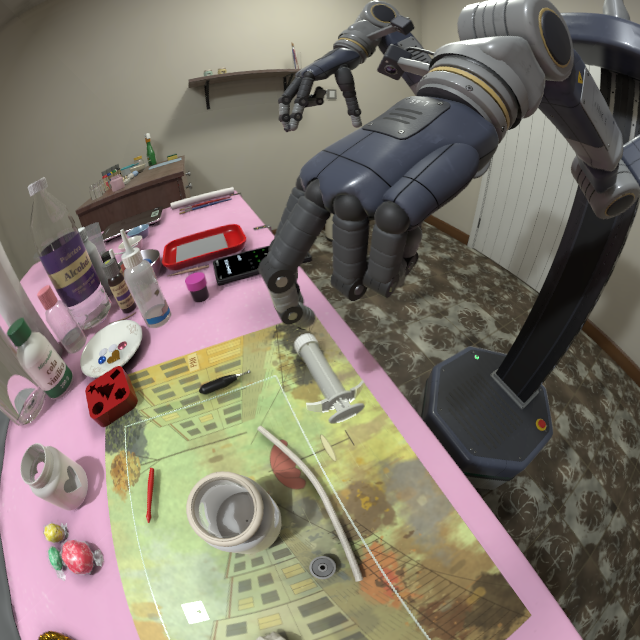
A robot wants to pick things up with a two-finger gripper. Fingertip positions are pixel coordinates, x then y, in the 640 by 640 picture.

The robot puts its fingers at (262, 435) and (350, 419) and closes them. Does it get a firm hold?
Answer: No

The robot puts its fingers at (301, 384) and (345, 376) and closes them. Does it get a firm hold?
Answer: Yes

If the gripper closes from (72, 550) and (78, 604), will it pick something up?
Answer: No

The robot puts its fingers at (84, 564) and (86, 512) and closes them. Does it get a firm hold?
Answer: No

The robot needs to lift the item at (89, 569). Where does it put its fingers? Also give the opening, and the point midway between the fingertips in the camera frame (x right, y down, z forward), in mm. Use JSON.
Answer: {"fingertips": [[87, 533], [89, 586]], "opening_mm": 55, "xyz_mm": [-208, 215, 118]}

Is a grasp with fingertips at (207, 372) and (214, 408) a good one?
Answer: Yes

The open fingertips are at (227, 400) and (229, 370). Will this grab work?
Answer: Yes

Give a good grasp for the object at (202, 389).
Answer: [[221, 373], [228, 396]]

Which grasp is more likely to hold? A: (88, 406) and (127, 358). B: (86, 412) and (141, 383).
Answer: B

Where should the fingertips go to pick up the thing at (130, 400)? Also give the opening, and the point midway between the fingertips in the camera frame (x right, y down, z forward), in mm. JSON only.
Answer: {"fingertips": [[88, 414], [139, 380]], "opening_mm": 84, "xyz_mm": [-246, 93, 259]}

